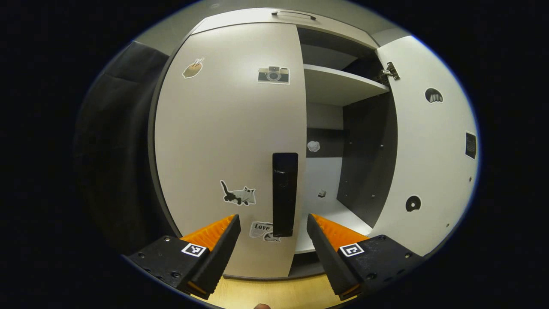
Before the grasp: does the black bar handle seen at (285, 159) fit within a 0.5 inches grip aperture? Write 1 for yes and 0 for no.
0
Estimate the camera's range to the small sticker seen at (193, 69). Answer in a sentence.
Seen from the camera, the small sticker seen at (193, 69) lies at a depth of 6.1 inches.
Which is at less depth: the black bar handle seen at (285, 159) or the cat sticker seen at (239, 196)? Answer in a sentence.
Comparing the black bar handle seen at (285, 159) with the cat sticker seen at (239, 196), the nearer to the camera is the black bar handle.
I'd like to know the distance between the small sticker seen at (193, 69) and the cat sticker seen at (239, 196). Answer in a sentence.
The estimated distance from the cat sticker seen at (239, 196) to the small sticker seen at (193, 69) is 10.0 inches.
